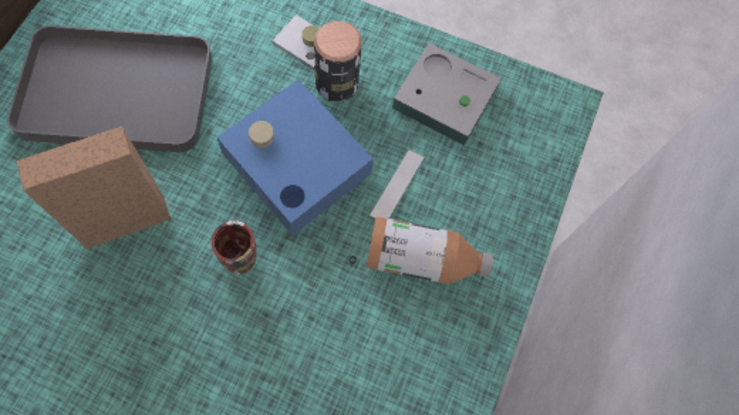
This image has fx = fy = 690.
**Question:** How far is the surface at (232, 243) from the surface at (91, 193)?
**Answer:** roughly 21 cm

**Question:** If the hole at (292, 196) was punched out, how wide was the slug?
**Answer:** roughly 3 cm

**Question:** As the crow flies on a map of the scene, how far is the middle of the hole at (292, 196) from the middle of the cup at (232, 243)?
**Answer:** roughly 10 cm

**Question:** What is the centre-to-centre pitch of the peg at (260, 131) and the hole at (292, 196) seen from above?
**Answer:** roughly 10 cm

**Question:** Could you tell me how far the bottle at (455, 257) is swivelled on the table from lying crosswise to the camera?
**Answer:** roughly 11 deg

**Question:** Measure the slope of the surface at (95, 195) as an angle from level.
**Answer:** roughly 90 deg

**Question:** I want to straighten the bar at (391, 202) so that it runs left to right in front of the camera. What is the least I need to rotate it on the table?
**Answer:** roughly 61 deg

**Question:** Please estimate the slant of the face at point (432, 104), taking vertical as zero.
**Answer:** roughly 90 deg

